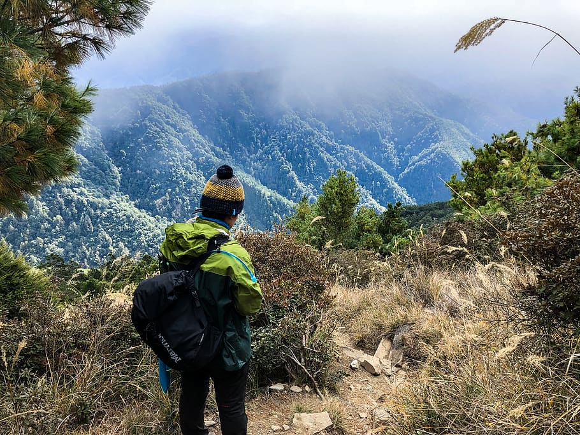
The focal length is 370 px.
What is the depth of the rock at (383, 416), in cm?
288.1
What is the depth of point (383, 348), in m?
4.37
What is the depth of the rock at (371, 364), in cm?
392.0
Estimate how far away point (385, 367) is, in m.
3.92
